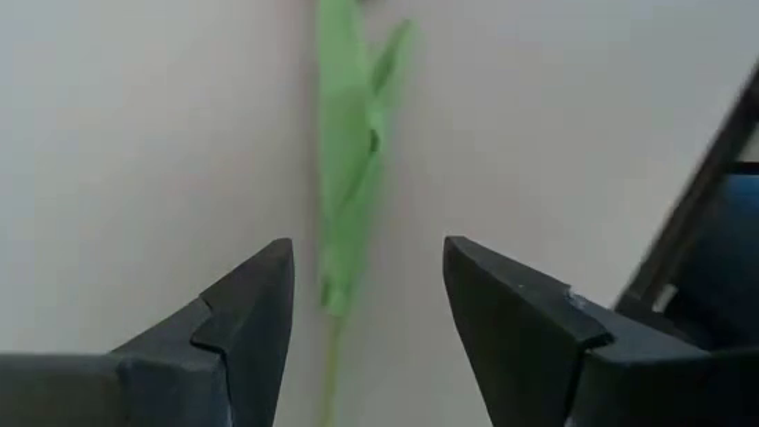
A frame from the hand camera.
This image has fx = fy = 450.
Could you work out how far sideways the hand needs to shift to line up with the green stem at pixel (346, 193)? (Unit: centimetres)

0.3 centimetres to the left

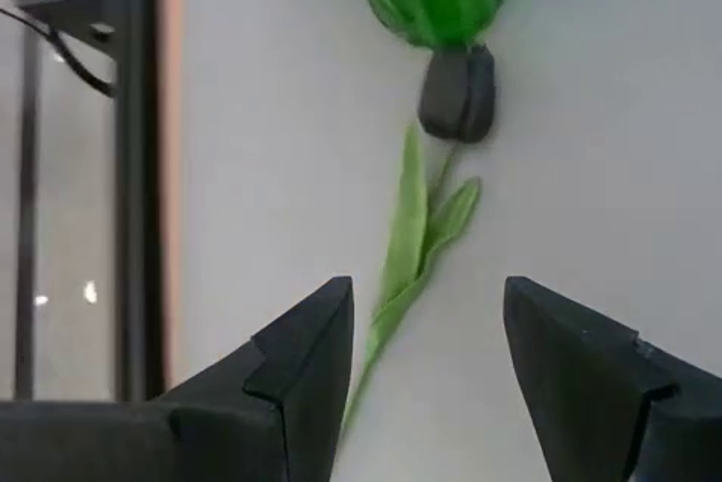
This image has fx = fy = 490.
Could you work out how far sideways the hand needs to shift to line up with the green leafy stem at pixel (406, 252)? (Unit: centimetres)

0.3 centimetres to the left

